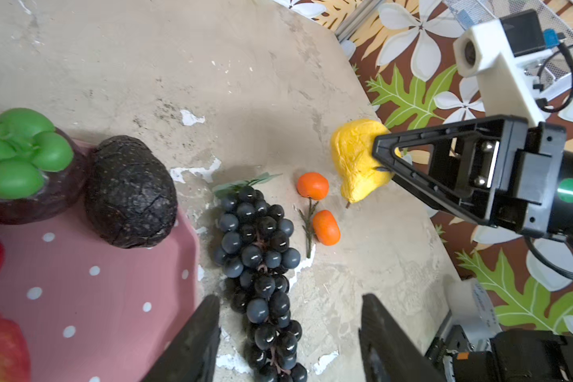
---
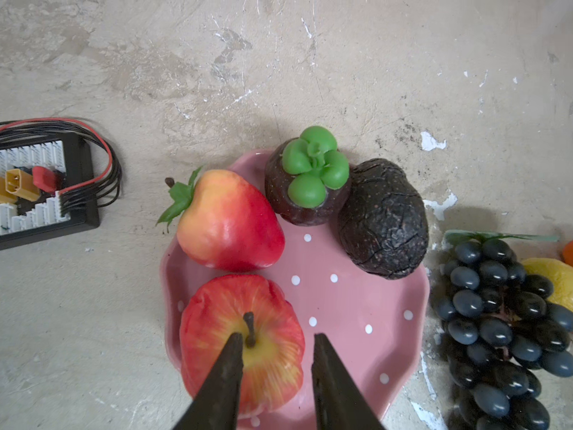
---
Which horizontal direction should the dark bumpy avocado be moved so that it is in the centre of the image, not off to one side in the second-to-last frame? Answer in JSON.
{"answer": "right"}
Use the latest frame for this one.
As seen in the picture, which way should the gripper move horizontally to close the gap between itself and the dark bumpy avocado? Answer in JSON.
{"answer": "right"}
